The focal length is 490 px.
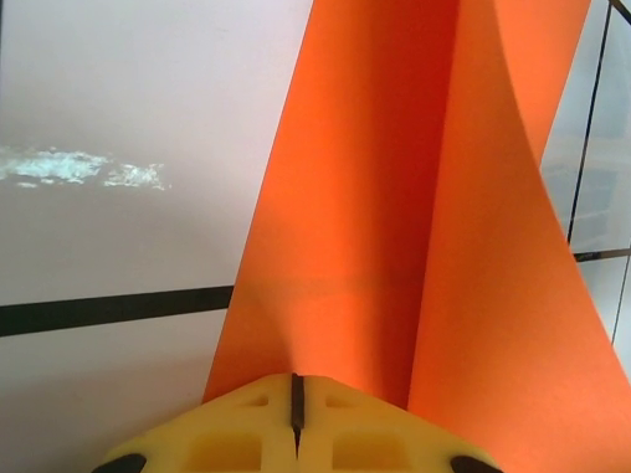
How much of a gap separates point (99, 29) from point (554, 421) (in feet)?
0.315

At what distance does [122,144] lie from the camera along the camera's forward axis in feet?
0.213

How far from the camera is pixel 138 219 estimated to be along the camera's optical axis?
0.225 ft

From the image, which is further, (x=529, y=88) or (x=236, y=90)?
(x=529, y=88)

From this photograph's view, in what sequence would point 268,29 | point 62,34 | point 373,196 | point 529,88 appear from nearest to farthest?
point 62,34, point 268,29, point 373,196, point 529,88

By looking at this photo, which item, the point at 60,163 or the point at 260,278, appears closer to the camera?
the point at 60,163

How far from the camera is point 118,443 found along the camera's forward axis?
0.073 m

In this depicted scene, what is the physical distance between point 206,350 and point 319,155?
0.129 feet

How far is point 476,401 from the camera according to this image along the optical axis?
0.093 metres

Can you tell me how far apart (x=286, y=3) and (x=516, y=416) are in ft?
0.272

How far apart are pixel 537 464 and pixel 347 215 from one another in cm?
5.8

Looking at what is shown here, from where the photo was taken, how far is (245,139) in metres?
0.079

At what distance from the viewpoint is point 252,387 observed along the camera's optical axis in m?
0.084

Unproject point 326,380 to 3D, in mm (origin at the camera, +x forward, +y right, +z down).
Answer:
(88, 2, 26)

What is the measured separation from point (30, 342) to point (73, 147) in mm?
26

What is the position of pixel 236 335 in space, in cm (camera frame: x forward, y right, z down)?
(8.5, -1.4, 1.7)

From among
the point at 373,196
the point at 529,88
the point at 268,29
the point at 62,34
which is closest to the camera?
the point at 62,34

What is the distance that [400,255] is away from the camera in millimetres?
111

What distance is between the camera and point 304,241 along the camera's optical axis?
0.091 m

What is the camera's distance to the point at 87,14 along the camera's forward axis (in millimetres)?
59

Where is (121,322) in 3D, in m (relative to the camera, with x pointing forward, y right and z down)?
(0.070, -0.028, 0.012)

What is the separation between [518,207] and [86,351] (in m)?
0.073
